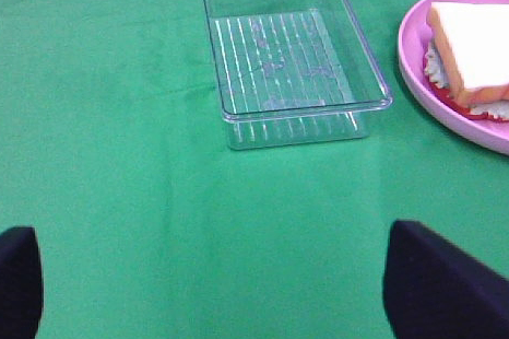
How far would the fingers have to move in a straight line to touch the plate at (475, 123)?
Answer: Approx. 40.0 cm
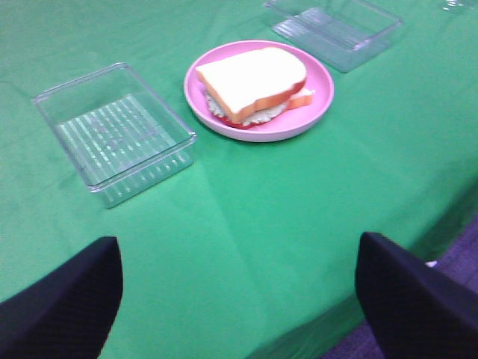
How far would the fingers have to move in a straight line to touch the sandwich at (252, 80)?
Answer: Approx. 40.5 cm
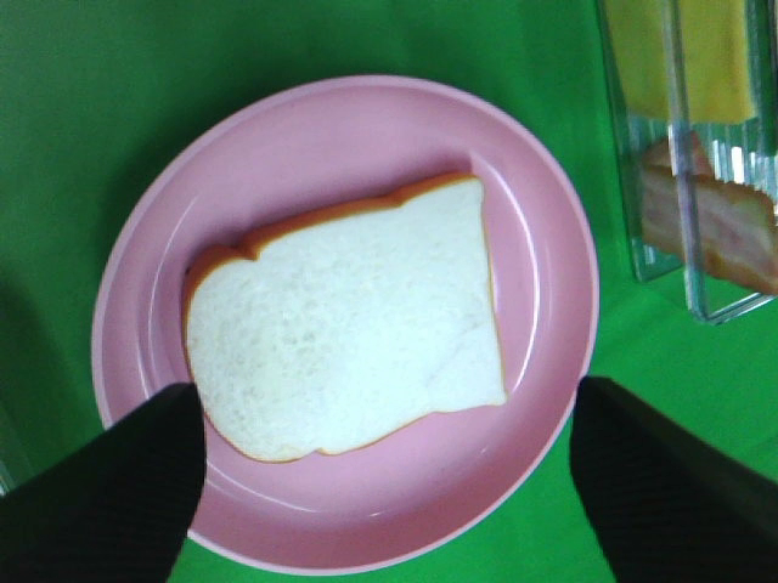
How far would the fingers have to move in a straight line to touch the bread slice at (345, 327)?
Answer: Approx. 12.2 cm
